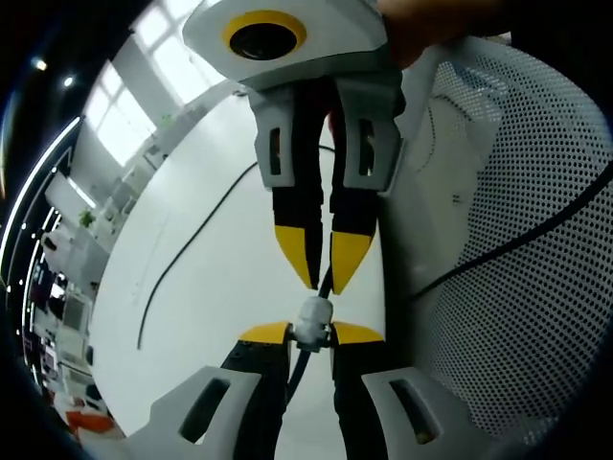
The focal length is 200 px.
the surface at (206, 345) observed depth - 24 cm.
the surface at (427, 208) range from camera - 20 cm.
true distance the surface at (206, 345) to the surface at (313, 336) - 24 cm.
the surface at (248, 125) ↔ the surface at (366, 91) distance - 72 cm.
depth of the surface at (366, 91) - 7 cm.
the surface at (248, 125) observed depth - 66 cm.
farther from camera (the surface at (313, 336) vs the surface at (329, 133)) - The surface at (329, 133).
